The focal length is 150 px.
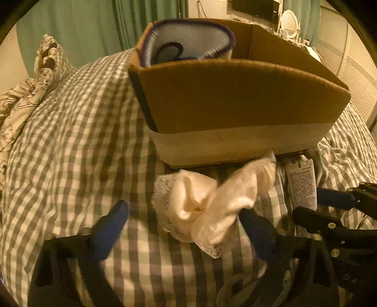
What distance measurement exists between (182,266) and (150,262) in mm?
27

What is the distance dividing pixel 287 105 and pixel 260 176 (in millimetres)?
52

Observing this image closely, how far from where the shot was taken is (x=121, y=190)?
0.446 feet

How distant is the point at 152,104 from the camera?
0.212ft

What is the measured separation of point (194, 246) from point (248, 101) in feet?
0.378

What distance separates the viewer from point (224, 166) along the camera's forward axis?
0.464ft

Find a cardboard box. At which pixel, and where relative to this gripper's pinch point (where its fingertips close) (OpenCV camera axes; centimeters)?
(236, 104), offset (2.8, -6.4, -6.2)

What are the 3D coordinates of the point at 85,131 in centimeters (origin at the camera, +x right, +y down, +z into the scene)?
(-13.7, -4.1, 16.8)

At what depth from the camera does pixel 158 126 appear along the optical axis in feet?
0.259

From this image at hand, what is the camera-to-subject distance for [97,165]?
0.148 m

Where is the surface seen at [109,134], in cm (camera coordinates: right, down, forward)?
(-9.7, -3.6, 17.3)

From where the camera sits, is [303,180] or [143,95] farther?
[303,180]

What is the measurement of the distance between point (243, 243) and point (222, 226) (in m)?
0.042

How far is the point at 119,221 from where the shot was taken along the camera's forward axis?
3.51 inches

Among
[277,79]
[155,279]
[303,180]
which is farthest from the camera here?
[303,180]

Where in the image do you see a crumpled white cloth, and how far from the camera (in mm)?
(212, 208), 90 mm

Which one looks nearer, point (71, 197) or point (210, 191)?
point (210, 191)

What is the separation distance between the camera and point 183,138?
3.54 inches

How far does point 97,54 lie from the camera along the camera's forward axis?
35.97 inches

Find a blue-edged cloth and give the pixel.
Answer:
[188, 45]
